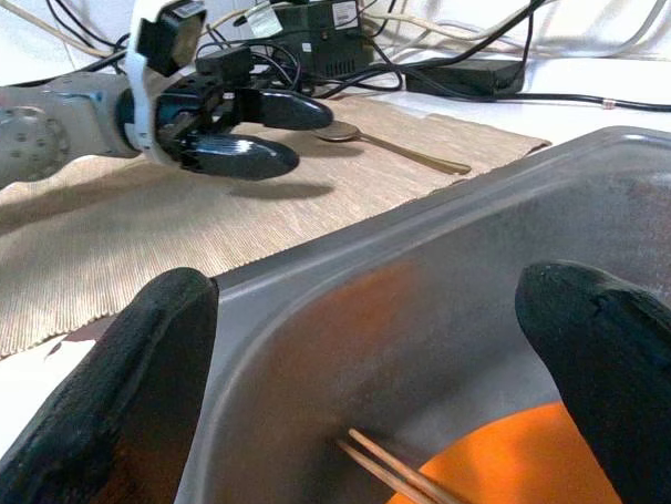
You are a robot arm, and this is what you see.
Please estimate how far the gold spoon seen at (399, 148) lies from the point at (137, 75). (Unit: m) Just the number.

0.204

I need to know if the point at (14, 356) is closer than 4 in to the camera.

No

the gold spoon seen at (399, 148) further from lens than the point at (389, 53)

No

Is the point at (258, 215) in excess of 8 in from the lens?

Yes

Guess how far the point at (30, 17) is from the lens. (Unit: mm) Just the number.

665

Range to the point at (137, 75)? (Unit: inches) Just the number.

11.0

